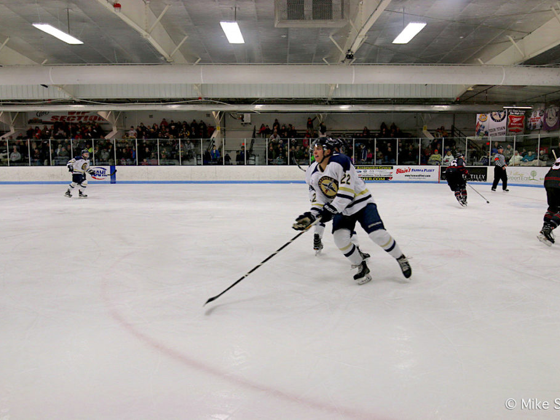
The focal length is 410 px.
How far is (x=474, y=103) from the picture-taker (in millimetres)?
18787

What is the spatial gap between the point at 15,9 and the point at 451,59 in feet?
41.7

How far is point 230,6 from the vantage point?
29.8ft

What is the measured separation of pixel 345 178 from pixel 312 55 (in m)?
11.3

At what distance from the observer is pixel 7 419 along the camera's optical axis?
1.62 metres

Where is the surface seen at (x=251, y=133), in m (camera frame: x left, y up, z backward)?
(1.49, 4.07, -22.00)

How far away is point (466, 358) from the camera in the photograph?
6.80ft

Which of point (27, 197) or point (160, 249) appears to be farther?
point (27, 197)

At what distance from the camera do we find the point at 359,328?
247 centimetres

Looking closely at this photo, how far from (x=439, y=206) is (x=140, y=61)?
444 inches

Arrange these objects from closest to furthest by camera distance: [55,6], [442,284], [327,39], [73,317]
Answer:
1. [73,317]
2. [442,284]
3. [55,6]
4. [327,39]

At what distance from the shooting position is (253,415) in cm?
163

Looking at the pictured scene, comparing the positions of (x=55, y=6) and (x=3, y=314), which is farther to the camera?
(x=55, y=6)

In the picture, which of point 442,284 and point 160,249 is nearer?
point 442,284

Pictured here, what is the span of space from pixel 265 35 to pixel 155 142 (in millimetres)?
7699

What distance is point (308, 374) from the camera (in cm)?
192

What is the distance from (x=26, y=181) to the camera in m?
16.8

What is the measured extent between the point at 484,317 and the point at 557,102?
2017cm

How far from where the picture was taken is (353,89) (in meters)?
16.4

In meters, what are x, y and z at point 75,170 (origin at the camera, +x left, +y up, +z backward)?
(5.22, 1.02, -10.71)

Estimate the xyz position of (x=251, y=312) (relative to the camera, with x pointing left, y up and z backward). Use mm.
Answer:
(186, -679, -2746)

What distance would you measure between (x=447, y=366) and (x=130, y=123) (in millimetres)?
22766

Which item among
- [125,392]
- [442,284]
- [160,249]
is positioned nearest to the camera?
[125,392]
